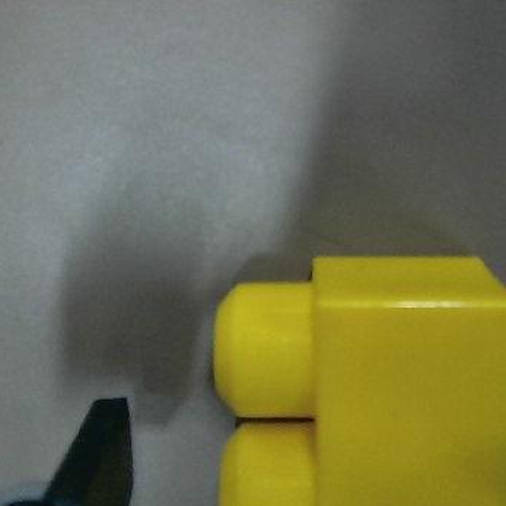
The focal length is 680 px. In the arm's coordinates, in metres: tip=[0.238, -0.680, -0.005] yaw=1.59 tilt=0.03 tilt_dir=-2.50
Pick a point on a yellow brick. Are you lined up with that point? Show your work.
Yellow brick: pixel (413, 384)
Going straight down, the gripper lands at: (330, 408)
Error right in the image ≈ 0.013 m
Error up in the image ≈ 0.021 m
Image right, in the arm's axes = (cos(yaw), sin(yaw)) = (cos(1.59), sin(1.59)) = (-0.019, 1.000)
Image up, in the arm's axes = (-sin(yaw), cos(yaw)) = (-1.000, -0.019)
Move = error right × image right + error up × image up = 0.013 × (-0.019, 1.000) + 0.021 × (-1.000, -0.019) = (-0.021, 0.013) m
New position = tip + move = (0.238, -0.680) + (-0.021, 0.013) = (0.217, -0.667) m
Length of the move = √((-0.021)² + 0.013²) = 0.025 m
Lined up (within 0.02 m)? 0.025 ≥ 0.02, so no
